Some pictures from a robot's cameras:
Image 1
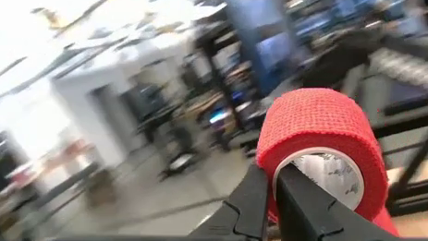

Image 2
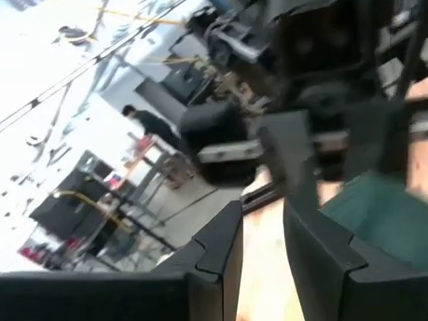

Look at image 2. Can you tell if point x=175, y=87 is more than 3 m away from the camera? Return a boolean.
True
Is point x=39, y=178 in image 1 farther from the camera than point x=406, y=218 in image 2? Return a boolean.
True
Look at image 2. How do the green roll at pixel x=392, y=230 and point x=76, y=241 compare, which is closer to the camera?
The green roll at pixel x=392, y=230.
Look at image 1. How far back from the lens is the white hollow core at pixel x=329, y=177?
0.10 m.
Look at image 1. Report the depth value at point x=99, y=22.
4.78 m.
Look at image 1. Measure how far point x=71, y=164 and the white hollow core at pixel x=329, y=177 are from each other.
4.98 m.
